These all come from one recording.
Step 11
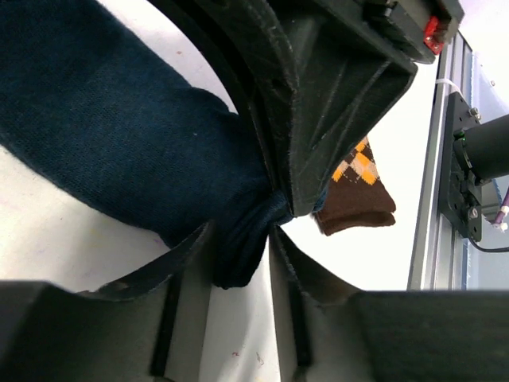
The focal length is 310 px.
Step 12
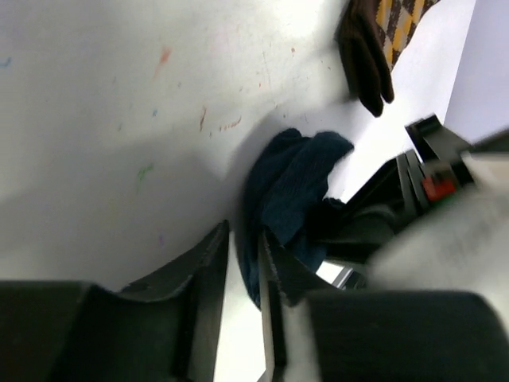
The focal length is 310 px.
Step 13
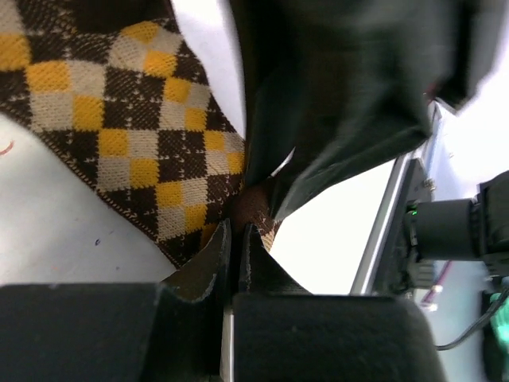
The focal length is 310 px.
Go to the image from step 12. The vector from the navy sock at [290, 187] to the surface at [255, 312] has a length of 4 inches.
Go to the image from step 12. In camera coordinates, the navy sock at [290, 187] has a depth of 7 inches.
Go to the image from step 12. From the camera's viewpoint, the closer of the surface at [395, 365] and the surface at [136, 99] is the surface at [395, 365].
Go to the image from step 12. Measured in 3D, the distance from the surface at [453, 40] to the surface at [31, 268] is 19 inches.
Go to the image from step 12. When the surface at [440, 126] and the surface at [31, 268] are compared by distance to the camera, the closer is the surface at [31, 268].
